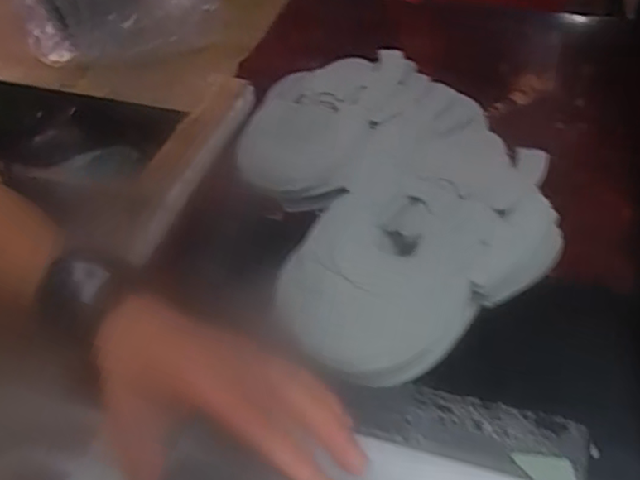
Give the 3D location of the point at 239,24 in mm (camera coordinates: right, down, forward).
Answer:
(-148, -397, 1156)

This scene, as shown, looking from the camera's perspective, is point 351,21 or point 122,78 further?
point 122,78

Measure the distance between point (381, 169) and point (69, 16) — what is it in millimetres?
798

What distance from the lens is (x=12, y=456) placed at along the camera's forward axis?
28.0 cm

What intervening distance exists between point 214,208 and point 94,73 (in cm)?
64.7

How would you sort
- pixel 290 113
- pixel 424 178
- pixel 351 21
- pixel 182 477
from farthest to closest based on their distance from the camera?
pixel 351 21
pixel 290 113
pixel 424 178
pixel 182 477

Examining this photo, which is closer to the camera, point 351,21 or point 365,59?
point 365,59

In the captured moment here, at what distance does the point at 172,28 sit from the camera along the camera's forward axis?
1.039 metres

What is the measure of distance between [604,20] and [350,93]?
32.3cm

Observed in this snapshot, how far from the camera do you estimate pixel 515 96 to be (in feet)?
1.890

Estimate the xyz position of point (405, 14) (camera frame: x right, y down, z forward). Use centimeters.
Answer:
(9.1, -24.2, 67.4)

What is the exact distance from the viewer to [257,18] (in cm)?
117.1

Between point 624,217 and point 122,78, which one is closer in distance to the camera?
point 624,217

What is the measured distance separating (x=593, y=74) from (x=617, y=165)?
0.135 m

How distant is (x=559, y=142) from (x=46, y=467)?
45.1 cm

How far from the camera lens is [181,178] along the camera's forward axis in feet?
1.627

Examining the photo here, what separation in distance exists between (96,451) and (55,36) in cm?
94.7

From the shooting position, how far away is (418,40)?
0.621m

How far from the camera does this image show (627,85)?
56.6 cm

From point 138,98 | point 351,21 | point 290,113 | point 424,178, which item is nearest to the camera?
point 424,178

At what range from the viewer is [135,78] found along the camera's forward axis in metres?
1.009

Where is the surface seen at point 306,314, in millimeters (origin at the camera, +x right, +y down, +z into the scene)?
(-8, 45, 381)

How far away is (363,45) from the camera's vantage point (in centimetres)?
62.0
